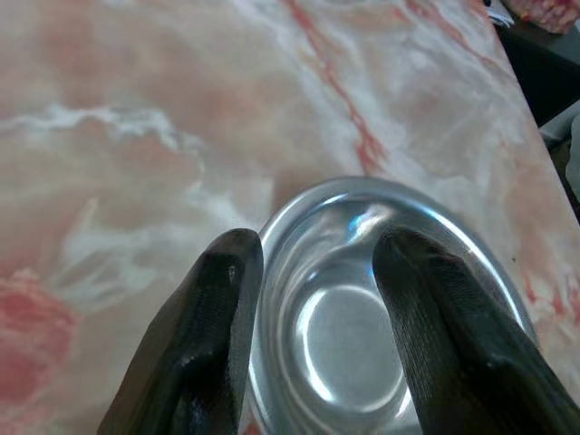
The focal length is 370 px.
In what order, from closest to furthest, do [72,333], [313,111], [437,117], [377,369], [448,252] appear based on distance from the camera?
[448,252] < [72,333] < [377,369] < [313,111] < [437,117]

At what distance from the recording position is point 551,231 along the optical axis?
0.270 m

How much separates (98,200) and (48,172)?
24mm

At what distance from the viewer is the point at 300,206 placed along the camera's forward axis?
152 millimetres

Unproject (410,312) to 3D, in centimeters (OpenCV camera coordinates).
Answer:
(2.5, 2.0, 7.9)

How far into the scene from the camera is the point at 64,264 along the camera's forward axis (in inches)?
5.55

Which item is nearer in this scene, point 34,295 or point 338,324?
point 34,295

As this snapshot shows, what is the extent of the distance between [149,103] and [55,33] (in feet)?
0.201

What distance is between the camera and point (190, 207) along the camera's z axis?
0.171m

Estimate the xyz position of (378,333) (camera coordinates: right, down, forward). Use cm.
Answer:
(4.0, 5.5, 17.2)

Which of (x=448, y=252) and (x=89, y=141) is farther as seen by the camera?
(x=89, y=141)

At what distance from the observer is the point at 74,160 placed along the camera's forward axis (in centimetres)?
16.2

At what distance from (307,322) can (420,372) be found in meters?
0.089

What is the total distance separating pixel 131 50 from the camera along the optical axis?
8.06 inches

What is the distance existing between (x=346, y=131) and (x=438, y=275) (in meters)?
0.179

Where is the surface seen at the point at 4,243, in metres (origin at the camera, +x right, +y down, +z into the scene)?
(-0.108, 0.010, 0.137)

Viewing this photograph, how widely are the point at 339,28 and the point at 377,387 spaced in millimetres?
263

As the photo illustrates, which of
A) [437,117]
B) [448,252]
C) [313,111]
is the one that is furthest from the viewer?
[437,117]

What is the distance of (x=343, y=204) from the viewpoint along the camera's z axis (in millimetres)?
169

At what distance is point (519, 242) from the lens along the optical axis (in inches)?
9.86

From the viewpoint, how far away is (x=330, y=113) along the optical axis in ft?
0.787

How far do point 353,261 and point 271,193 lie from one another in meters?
0.055

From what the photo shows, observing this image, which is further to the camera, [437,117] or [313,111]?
[437,117]
